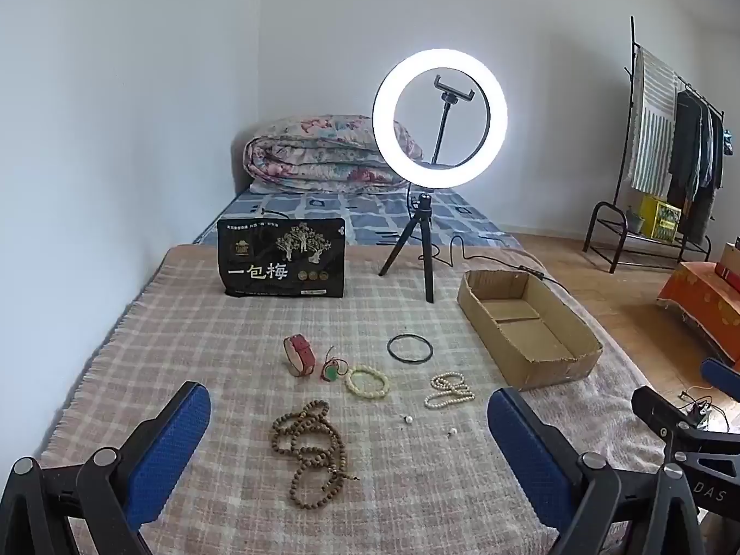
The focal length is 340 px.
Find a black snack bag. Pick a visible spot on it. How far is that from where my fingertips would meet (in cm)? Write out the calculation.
Where the fingertips would meet: pixel (344, 378), depth: about 13.1 cm
Black snack bag: pixel (282, 264), depth: about 60.8 cm
Forward = object depth - fingertip depth = 60.8 - 13.1 = 47.7 cm
Right of the fingertips: about -11.5 cm
Down from the fingertips: about -8.4 cm
Total distance = sqrt(forward^2 + right^2 + down^2) = sqrt(47.7^2 + (-11.5)^2 + (-8.4)^2) = 49.8 cm
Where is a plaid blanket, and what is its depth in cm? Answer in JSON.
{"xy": [236, 340], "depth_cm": 50.7}
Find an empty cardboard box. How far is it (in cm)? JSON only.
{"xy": [530, 330], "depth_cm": 54.4}
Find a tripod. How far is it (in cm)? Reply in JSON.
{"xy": [425, 214], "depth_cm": 62.1}
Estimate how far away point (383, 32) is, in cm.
139.9
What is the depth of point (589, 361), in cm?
40.2
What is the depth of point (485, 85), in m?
0.467
